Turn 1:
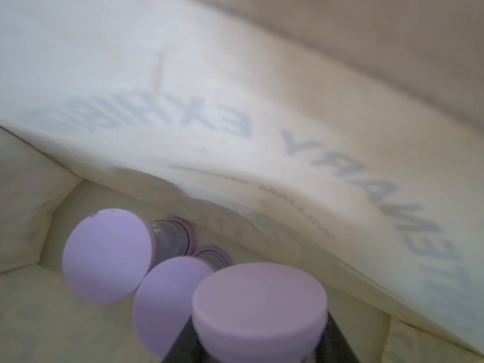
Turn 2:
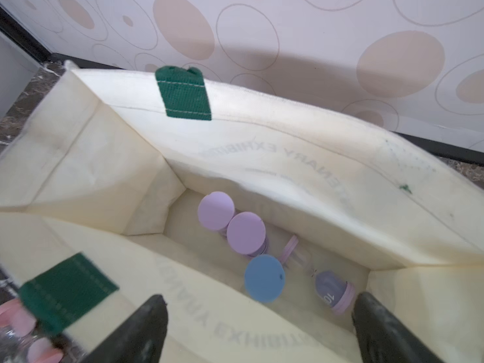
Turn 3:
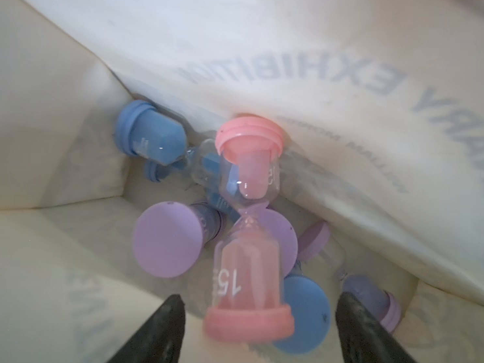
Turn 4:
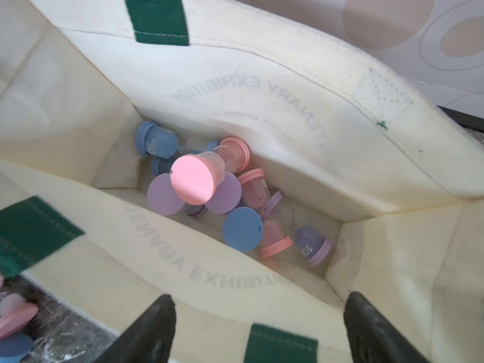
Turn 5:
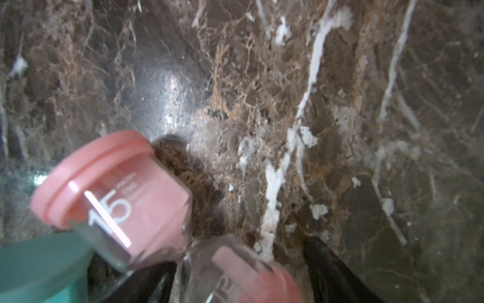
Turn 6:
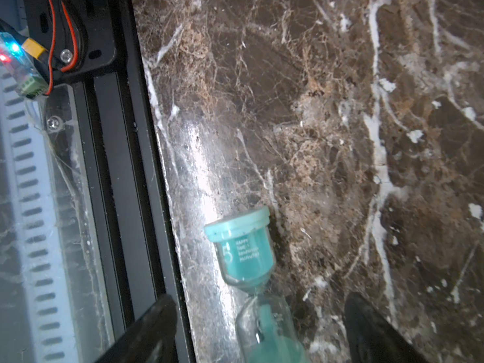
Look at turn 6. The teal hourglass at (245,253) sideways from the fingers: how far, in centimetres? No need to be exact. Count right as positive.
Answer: -1
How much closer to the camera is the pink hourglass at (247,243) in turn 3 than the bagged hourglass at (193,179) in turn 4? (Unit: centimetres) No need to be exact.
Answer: 9
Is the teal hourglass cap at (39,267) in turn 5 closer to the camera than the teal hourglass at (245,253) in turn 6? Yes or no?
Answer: Yes
